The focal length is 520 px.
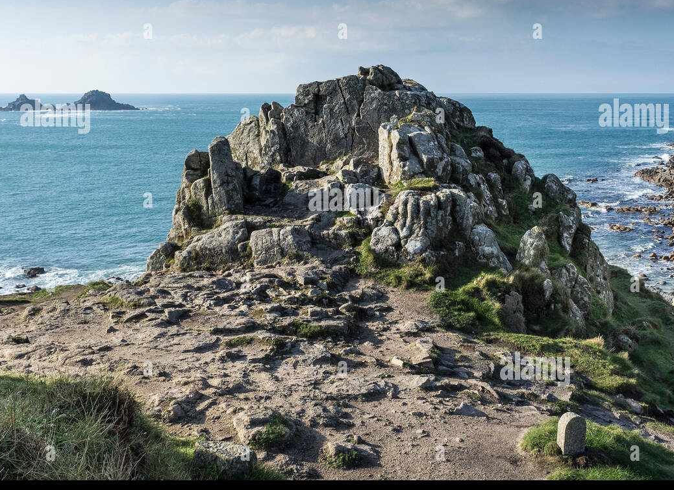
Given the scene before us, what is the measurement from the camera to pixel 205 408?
50.5 ft

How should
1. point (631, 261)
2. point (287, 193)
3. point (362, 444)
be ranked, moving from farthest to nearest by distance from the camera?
point (631, 261)
point (287, 193)
point (362, 444)

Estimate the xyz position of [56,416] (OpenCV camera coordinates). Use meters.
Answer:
(-5.51, 3.38, 10.46)

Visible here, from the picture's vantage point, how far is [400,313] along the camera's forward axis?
2224 centimetres

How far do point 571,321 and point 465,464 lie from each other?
44.0ft

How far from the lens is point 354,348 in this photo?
64.4 ft

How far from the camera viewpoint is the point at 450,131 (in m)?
35.6

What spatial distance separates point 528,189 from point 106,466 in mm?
30826

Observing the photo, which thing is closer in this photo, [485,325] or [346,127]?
[485,325]

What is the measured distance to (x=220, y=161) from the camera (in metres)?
30.7

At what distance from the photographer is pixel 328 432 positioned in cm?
1424

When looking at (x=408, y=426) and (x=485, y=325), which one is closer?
(x=408, y=426)

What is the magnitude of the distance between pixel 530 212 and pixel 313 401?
72.6 feet

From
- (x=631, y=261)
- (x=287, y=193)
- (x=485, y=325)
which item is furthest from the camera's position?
(x=631, y=261)

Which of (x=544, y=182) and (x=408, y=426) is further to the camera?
(x=544, y=182)

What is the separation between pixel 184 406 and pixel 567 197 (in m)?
28.5

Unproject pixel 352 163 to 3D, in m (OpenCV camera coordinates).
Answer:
(0.95, -5.09, 32.33)

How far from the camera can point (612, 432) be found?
14.0 metres

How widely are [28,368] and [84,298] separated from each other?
873cm

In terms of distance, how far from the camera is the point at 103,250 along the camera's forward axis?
54.4 m

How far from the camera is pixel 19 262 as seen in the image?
4998 cm

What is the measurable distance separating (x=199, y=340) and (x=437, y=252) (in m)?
11.6

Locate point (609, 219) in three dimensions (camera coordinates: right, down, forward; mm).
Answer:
(37999, -3654, 72452)
